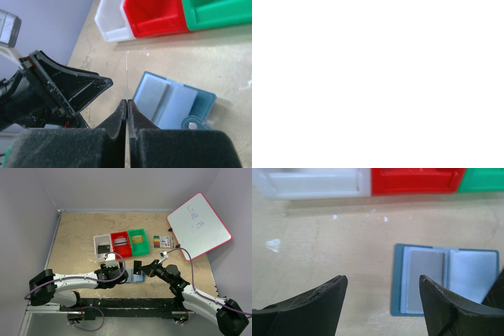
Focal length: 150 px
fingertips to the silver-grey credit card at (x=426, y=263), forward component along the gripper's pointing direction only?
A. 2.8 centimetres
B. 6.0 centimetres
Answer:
B
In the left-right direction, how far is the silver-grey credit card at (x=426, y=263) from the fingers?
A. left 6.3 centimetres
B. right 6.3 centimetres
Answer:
B
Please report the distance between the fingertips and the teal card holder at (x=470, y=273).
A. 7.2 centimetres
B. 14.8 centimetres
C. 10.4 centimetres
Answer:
B
